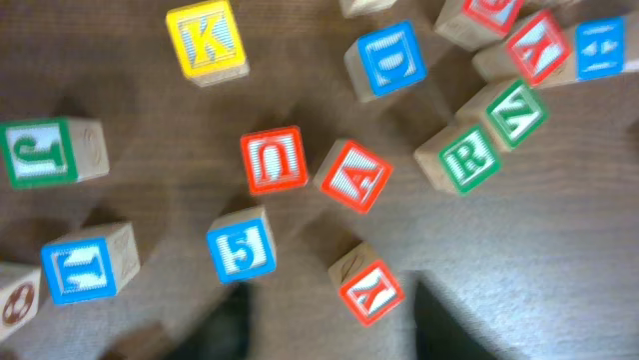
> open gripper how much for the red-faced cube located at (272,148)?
3 cm
